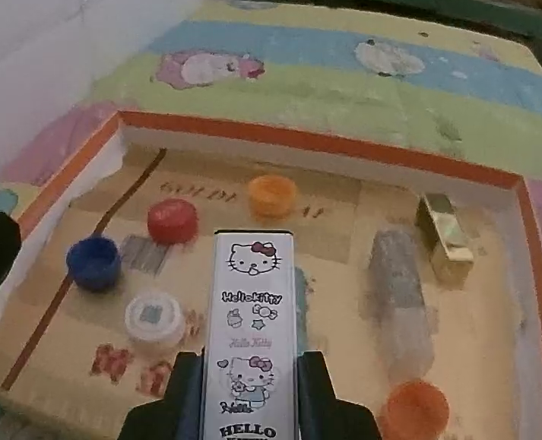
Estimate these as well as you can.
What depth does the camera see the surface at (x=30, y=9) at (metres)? ~0.340 m
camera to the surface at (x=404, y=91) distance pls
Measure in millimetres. ~441 mm
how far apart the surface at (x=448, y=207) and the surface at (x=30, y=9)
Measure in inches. ~14.5 in
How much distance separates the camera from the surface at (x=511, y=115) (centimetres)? ~42.2 cm
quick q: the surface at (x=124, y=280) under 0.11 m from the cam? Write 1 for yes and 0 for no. 0
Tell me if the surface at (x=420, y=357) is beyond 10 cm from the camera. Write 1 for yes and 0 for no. 1
